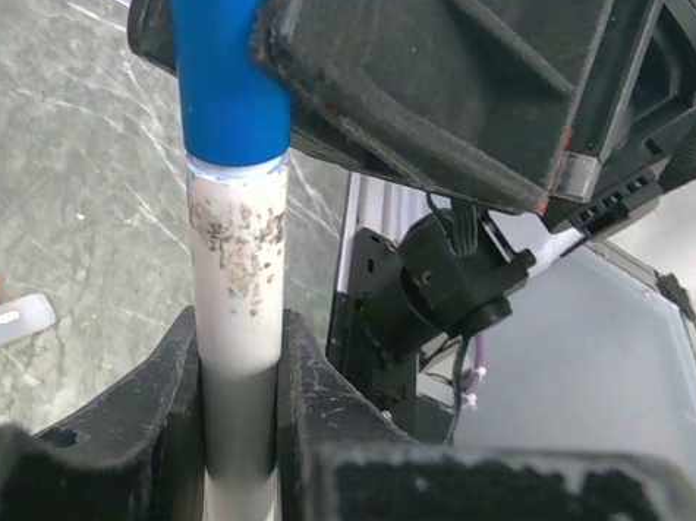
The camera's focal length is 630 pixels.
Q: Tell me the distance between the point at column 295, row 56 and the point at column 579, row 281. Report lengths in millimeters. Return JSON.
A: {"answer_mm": 788}
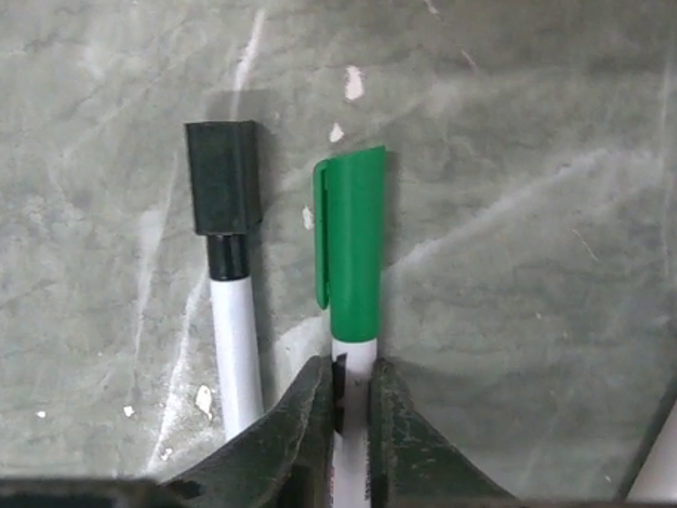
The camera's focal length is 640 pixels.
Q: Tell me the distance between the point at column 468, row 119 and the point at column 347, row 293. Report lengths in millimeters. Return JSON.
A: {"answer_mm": 45}
